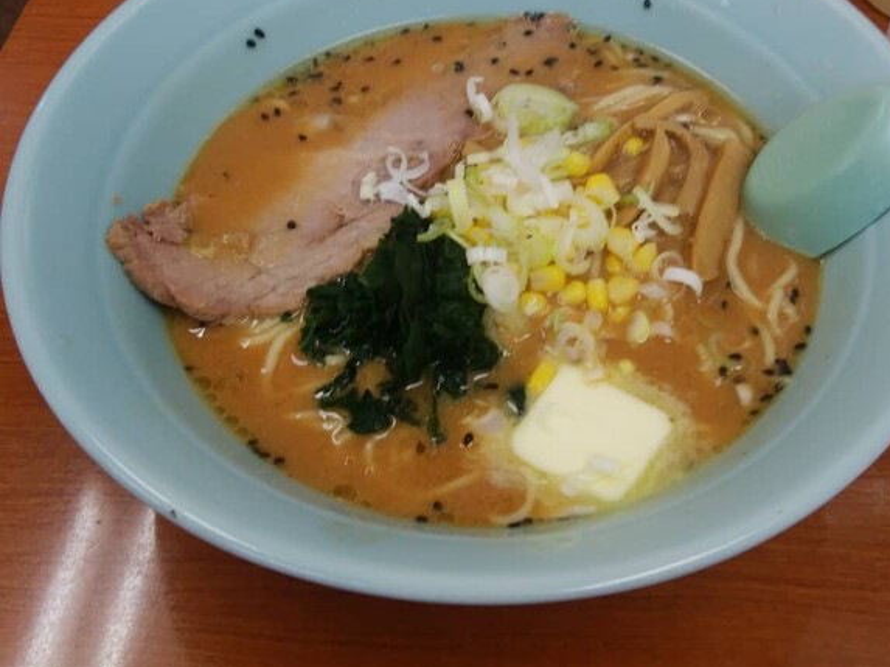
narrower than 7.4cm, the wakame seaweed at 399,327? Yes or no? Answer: Yes.
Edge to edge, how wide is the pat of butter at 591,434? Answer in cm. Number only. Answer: 2.9
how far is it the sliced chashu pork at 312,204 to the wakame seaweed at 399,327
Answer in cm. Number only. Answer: 4.9
